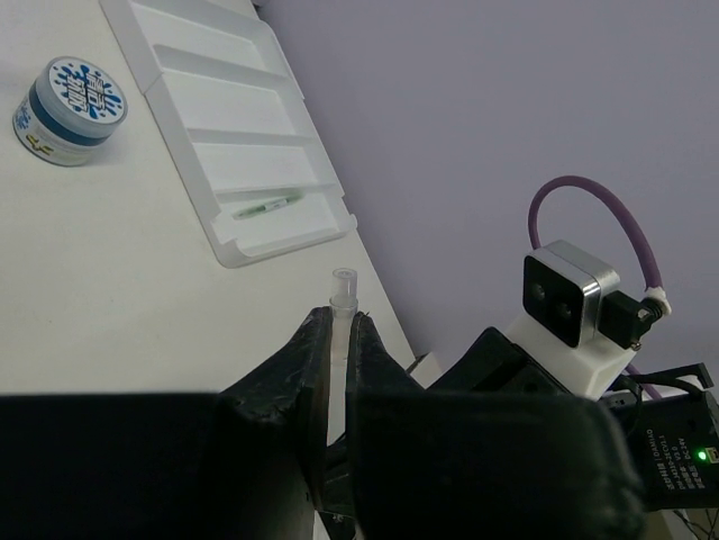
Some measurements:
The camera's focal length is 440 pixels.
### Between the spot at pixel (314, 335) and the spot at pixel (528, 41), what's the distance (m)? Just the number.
0.654

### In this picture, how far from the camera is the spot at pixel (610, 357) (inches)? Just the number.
8.3

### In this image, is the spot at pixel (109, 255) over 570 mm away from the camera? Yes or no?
no

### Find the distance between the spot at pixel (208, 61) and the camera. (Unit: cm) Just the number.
57.3

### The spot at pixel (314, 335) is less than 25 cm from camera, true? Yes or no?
yes

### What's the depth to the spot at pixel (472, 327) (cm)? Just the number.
74.4

